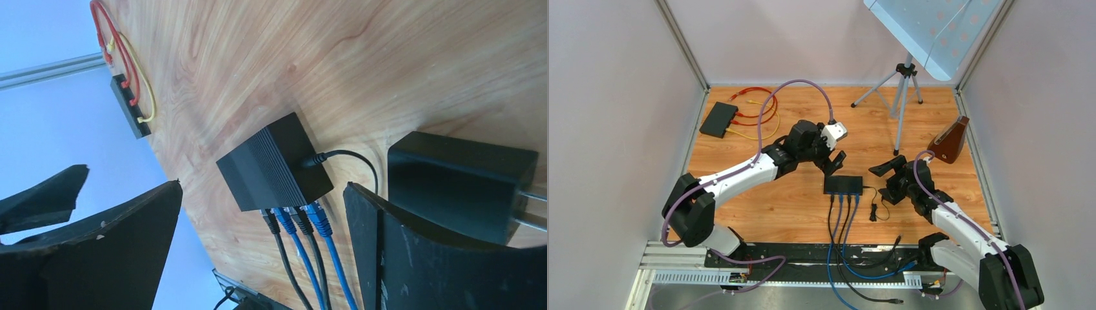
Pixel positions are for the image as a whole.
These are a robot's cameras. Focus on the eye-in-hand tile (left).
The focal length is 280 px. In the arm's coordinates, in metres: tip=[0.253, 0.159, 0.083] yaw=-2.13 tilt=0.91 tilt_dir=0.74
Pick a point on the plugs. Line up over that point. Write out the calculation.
Plugs: pixel (302, 221)
Spot straight below the gripper: (343, 139)
Error right in the picture ≈ -0.017 m
Error up in the picture ≈ -0.088 m
Picture right, in the arm's axes = (cos(yaw), sin(yaw)) = (cos(-2.13), sin(-2.13)) = (-0.531, -0.848)
Picture up, in the arm's axes = (-sin(yaw), cos(yaw)) = (0.848, -0.531)
Move = error right × picture right + error up × picture up = -0.017 × (-0.531, -0.848) + (-0.088) × (0.848, -0.531) = (-0.066, 0.061) m
New position = tip + move = (0.253, 0.159) + (-0.066, 0.061) = (0.187, 0.220) m
Length of the move = √((-0.066)² + 0.061²) = 0.090 m
Lined up before the move (within 0.02 m)? 0.090 ≥ 0.02, so no
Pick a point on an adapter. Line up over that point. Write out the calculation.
Adapter: pixel (461, 180)
Spot straight below the gripper: (343, 139)
Error right in the picture ≈ 0.073 m
Error up in the picture ≈ 0.033 m (measured parallel to the ground, though from here the point appears below the landing spot)
Picture right, in the arm's axes = (cos(yaw), sin(yaw)) = (cos(-2.13), sin(-2.13)) = (-0.531, -0.848)
Picture up, in the arm's axes = (-sin(yaw), cos(yaw)) = (0.848, -0.531)
Move = error right × picture right + error up × picture up = 0.073 × (-0.531, -0.848) + 0.033 × (0.848, -0.531) = (-0.011, -0.079) m
New position = tip + move = (0.253, 0.159) + (-0.011, -0.079) = (0.242, 0.080) m
Length of the move = √((-0.011)² + (-0.079)²) = 0.080 m
Lined up before the move (within 0.02 m)? 0.080 ≥ 0.02, so no
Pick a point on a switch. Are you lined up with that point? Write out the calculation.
Switch: pixel (274, 165)
Spot straight below the gripper: (343, 139)
Error right in the picture ≈ -0.039 m
Error up in the picture ≈ -0.032 m
Picture right, in the arm's axes = (cos(yaw), sin(yaw)) = (cos(-2.13), sin(-2.13)) = (-0.531, -0.848)
Picture up, in the arm's axes = (-sin(yaw), cos(yaw)) = (0.848, -0.531)
Move = error right × picture right + error up × picture up = -0.039 × (-0.531, -0.848) + (-0.032) × (0.848, -0.531) = (-0.006, 0.050) m
New position = tip + move = (0.253, 0.159) + (-0.006, 0.050) = (0.247, 0.209) m
Length of the move = √((-0.006)² + 0.050²) = 0.050 m
Lined up (within 0.02 m)? 0.050 ≥ 0.02, so no
